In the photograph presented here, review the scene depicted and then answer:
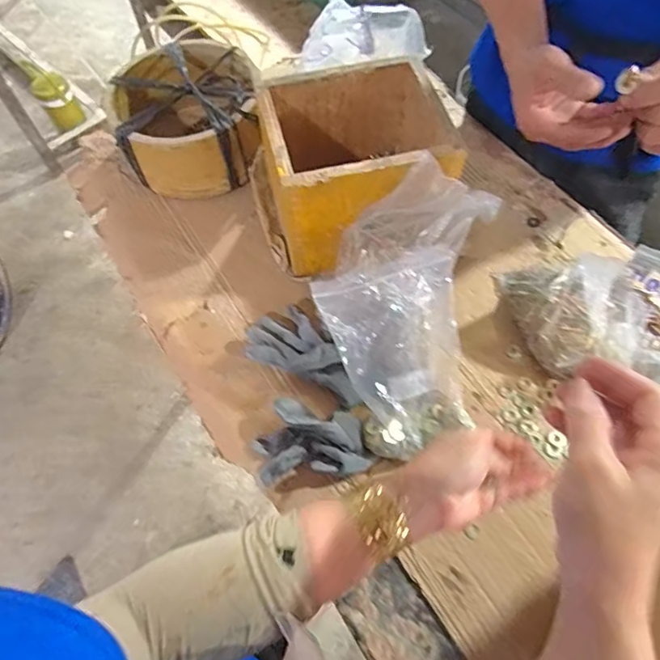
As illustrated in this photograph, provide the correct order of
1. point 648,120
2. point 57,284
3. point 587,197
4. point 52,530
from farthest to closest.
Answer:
point 57,284, point 52,530, point 587,197, point 648,120

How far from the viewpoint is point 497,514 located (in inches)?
20.78

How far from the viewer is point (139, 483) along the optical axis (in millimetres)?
1384

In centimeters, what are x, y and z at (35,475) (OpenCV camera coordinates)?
(-83.2, 41.0, 140.4)

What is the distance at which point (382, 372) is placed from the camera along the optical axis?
0.563m

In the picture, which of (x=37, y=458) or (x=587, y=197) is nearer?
(x=587, y=197)

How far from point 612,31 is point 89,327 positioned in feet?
5.148

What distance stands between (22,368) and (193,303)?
1184 mm

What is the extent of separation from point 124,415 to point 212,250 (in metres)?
0.960

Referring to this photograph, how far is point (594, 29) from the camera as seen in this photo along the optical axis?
1.937 ft

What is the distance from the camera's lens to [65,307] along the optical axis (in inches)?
65.43

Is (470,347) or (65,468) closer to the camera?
(470,347)

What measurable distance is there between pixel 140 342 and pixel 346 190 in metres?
1.215

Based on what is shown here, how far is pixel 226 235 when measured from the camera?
0.727m

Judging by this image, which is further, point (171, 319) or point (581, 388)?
point (171, 319)

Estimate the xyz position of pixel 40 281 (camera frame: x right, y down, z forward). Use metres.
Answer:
(-0.984, -0.166, 1.692)

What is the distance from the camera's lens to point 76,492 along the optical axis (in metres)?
1.377

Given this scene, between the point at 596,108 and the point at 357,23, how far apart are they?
388mm

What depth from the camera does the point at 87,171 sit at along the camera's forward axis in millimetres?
795

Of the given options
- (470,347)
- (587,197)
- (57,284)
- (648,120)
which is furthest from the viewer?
(57,284)

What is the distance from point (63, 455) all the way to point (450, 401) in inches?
50.08

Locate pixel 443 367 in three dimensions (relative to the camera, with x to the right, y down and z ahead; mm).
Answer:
(130, 43, 568)

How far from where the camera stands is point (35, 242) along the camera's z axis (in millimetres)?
1820
